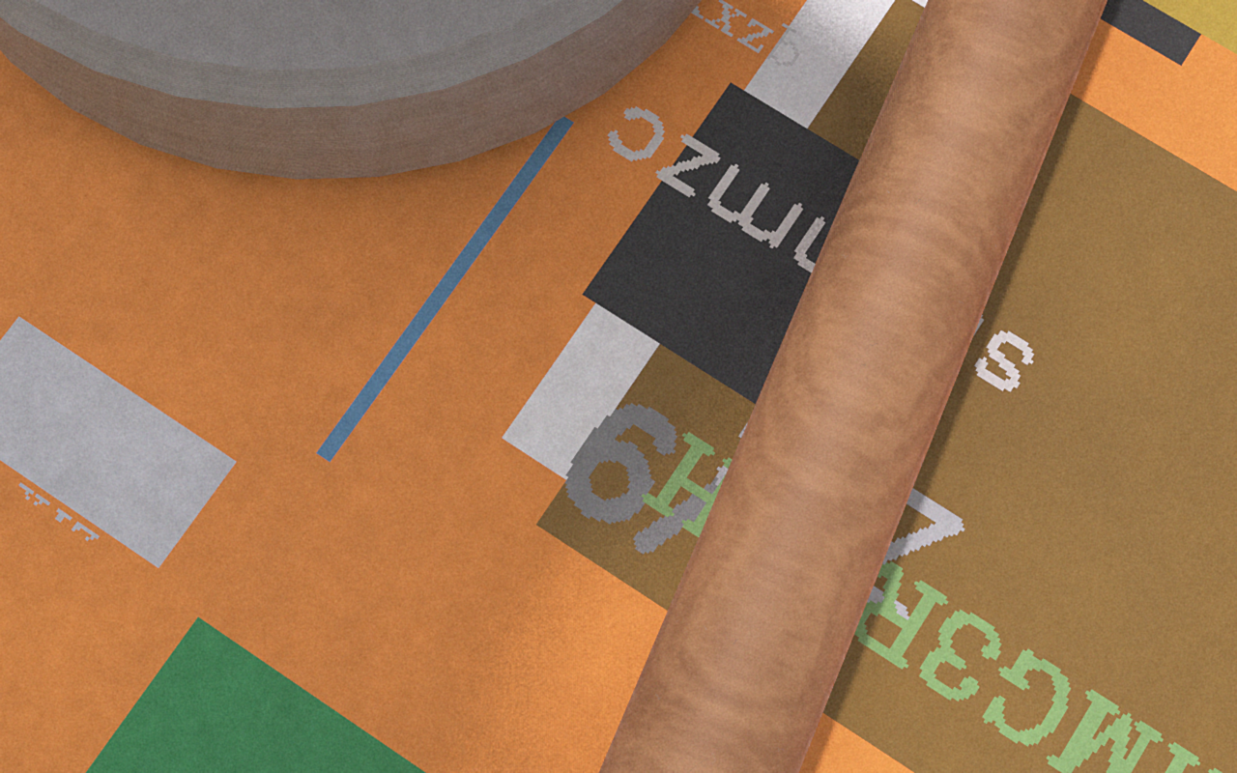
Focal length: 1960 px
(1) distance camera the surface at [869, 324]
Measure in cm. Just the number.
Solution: 27.1
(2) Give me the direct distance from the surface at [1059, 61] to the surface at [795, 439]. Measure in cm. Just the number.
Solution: 7.0
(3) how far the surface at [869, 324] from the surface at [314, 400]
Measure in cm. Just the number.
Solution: 8.4
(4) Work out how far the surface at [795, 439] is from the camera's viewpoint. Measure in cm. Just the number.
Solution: 26.8
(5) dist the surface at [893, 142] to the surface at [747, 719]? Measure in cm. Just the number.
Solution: 8.5
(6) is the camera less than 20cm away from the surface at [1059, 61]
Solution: No
